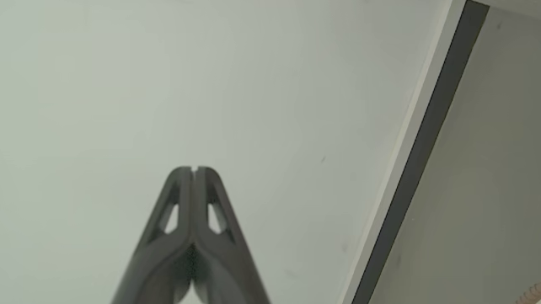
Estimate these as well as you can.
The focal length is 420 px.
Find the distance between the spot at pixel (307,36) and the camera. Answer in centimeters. 63.7
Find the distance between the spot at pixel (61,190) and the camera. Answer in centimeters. 66.5
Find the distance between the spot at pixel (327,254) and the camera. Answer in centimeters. 84.6
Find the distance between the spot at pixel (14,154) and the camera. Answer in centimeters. 61.8
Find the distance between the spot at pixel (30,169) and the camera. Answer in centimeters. 63.5
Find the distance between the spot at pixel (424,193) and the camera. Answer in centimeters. 82.6
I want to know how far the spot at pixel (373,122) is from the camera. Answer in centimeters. 73.0
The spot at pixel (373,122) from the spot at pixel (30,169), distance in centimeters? 58.9
